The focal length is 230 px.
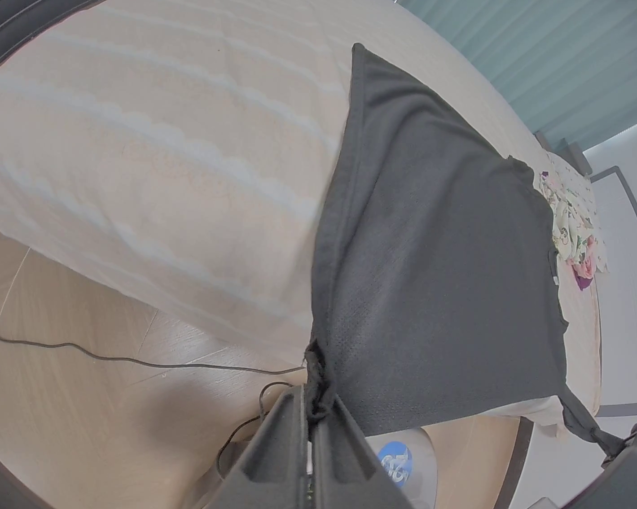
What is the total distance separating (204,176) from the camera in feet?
0.443

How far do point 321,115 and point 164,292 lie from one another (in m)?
0.208

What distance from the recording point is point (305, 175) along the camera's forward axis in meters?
0.169

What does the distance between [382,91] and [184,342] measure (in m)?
0.587

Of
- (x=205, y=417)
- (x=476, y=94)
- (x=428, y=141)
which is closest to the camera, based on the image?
(x=428, y=141)

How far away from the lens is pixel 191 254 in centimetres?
13.6

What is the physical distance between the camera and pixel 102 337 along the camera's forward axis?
371 millimetres

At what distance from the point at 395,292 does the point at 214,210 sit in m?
0.138

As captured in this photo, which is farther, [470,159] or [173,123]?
[470,159]

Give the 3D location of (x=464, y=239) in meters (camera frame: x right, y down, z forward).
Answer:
(0.157, -0.018, 0.227)

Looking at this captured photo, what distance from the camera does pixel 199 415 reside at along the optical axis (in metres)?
0.402

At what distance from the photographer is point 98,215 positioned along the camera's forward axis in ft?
0.378

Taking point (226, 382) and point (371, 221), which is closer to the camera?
point (371, 221)

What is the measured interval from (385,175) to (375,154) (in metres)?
0.022

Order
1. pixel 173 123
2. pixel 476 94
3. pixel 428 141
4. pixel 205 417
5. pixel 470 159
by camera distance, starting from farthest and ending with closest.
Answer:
pixel 476 94 > pixel 205 417 > pixel 470 159 > pixel 428 141 > pixel 173 123

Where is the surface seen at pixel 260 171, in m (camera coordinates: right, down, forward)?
(-0.039, -0.057, 0.152)

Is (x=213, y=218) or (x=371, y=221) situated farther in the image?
(x=371, y=221)

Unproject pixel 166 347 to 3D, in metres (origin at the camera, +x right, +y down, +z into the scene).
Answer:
(-0.335, 0.201, 0.429)

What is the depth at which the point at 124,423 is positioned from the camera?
31.8 cm

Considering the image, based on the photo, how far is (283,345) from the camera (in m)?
0.206

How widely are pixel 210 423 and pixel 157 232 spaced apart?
49.5 cm

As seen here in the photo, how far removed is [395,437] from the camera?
0.933 feet

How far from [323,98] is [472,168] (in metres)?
0.240
